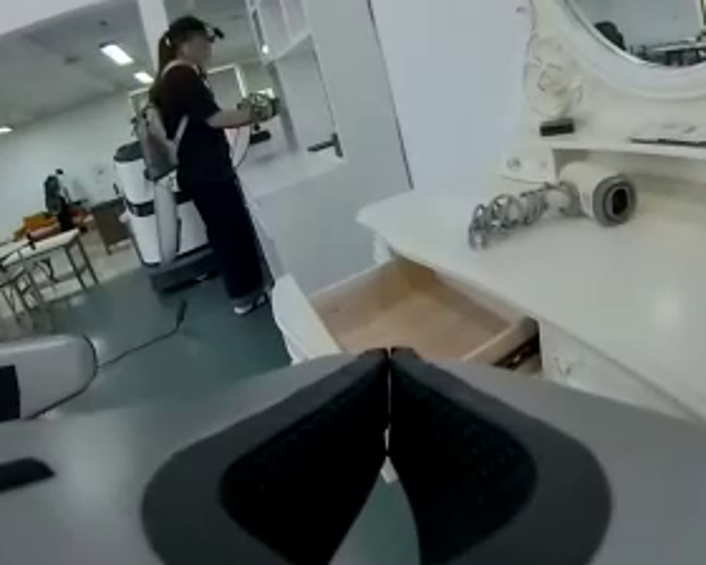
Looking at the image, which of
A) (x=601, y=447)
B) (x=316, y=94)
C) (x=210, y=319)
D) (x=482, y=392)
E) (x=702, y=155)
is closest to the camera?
(x=601, y=447)

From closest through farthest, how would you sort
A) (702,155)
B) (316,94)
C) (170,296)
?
(702,155) → (316,94) → (170,296)

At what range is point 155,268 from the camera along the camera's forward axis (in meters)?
2.586

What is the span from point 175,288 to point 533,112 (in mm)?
2584

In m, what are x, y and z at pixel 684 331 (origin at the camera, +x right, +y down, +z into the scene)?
(0.298, 0.065, 0.289)

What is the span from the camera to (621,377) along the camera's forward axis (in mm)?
327

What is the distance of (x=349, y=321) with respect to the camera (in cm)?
71.0

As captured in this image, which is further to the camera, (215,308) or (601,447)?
(215,308)

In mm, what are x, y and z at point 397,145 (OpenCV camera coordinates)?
(165, -517, 1377)

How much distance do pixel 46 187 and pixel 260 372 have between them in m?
4.193

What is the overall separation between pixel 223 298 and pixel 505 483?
8.016ft

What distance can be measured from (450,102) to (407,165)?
441 millimetres

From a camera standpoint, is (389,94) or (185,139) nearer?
(389,94)

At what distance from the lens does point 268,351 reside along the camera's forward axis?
1.788 meters

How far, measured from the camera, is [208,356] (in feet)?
6.138

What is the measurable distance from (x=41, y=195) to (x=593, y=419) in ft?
18.205

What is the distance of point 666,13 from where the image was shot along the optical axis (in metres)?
0.374

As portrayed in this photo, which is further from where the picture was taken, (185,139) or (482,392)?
(185,139)

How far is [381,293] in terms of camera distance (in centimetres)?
71.7

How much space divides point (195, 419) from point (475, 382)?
0.065 metres

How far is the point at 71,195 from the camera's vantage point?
161.33 inches

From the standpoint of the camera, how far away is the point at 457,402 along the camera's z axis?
0.087 metres

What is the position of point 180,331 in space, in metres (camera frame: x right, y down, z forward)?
(-0.962, 0.304, 2.148)
